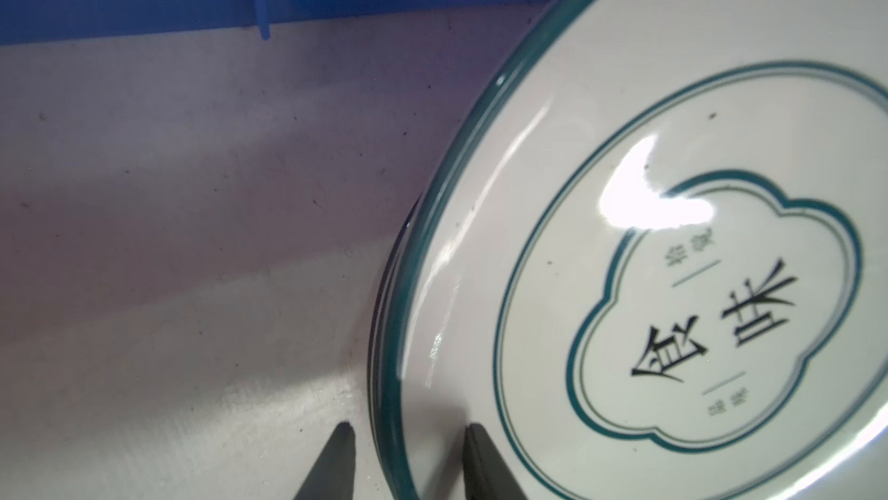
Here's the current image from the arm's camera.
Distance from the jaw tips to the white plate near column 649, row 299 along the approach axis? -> ~2.3 centimeters
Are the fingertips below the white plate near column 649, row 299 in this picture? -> Yes
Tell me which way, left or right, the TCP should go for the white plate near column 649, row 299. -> Right
